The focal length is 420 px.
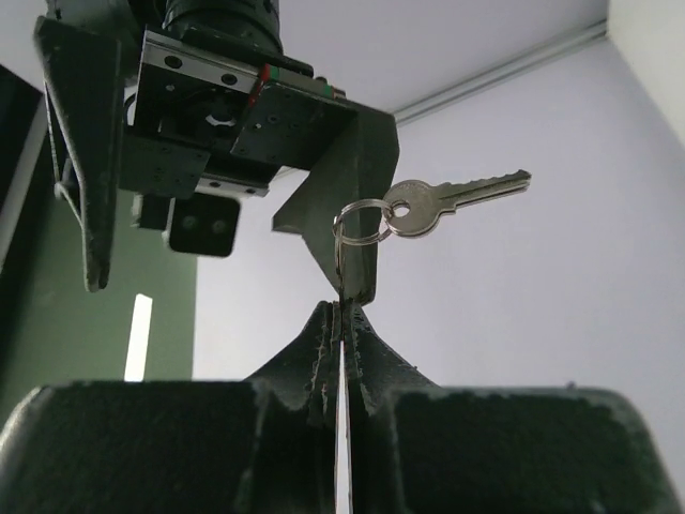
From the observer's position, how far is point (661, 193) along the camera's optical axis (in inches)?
23.71

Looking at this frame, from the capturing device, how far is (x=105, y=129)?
4.61 inches

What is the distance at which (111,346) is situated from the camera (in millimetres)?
1421

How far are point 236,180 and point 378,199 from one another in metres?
0.108

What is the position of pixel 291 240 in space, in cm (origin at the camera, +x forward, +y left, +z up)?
(90.3, 11.0, 4.5)

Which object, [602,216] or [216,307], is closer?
[602,216]

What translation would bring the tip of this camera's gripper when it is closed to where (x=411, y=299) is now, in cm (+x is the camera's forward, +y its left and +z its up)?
(57.3, -11.8, -4.7)

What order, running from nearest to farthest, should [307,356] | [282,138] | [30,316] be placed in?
[307,356] < [282,138] < [30,316]

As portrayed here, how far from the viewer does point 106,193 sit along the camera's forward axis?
0.367 ft

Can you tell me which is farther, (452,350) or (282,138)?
(452,350)

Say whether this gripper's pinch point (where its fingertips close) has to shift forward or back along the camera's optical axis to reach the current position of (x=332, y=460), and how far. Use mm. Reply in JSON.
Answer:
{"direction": "back", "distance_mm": 81}

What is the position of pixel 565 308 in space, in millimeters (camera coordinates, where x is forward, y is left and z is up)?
(602, -322, -69)

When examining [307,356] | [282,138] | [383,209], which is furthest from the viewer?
[282,138]

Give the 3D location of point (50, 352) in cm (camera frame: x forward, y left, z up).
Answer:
(159.5, 112.3, -35.2)

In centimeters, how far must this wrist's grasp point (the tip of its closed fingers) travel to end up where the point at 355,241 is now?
2.5

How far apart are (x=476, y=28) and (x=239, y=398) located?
85.0 cm

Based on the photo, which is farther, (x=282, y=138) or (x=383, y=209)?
(x=282, y=138)

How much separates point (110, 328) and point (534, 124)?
1.447 metres

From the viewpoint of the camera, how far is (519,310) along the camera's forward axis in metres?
0.632

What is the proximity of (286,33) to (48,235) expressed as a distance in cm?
189.6

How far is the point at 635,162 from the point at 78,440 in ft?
2.570

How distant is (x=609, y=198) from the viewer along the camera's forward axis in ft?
2.080

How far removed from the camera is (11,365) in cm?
169.2

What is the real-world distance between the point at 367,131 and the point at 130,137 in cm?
10.1

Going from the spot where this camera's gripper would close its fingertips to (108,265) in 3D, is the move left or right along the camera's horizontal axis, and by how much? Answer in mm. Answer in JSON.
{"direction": "left", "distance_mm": 61}

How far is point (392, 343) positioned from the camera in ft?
2.322

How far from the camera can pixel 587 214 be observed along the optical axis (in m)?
0.640
